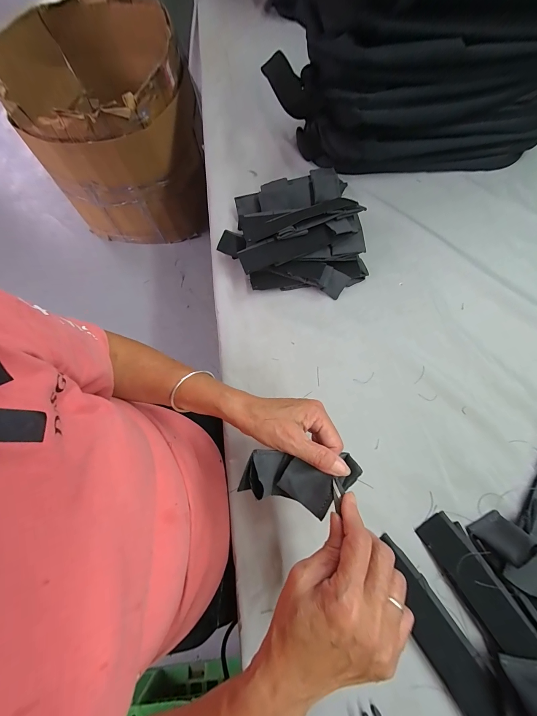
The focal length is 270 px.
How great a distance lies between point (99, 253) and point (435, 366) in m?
1.808

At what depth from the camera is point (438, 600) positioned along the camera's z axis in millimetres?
309

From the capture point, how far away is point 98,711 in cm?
16.8

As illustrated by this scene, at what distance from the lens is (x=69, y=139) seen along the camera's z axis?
1.015 metres

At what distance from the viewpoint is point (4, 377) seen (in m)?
0.162

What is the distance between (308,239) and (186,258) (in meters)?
1.177

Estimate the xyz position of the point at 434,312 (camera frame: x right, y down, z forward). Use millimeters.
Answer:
(273, -74, 450)

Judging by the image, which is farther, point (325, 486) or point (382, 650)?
point (325, 486)

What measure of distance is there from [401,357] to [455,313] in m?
0.123

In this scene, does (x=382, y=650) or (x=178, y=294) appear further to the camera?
(x=178, y=294)

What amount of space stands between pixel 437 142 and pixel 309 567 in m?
0.697

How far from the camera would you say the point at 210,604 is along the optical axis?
0.351m

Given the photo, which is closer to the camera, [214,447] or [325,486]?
[325,486]

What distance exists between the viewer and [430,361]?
421mm

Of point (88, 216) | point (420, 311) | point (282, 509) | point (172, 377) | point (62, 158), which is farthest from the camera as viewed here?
point (88, 216)

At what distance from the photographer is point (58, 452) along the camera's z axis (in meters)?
0.173

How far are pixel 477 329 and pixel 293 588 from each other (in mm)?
448

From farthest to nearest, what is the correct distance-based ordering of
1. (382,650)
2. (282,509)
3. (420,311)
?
(420,311) → (282,509) → (382,650)

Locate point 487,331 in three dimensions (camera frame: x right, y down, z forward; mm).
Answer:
(347, -42, 435)

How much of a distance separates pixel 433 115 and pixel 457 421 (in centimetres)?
51.4

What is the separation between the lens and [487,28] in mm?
382

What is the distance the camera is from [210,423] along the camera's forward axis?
1.403 feet

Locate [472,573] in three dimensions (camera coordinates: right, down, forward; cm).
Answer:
(23.7, 25.0, 31.8)
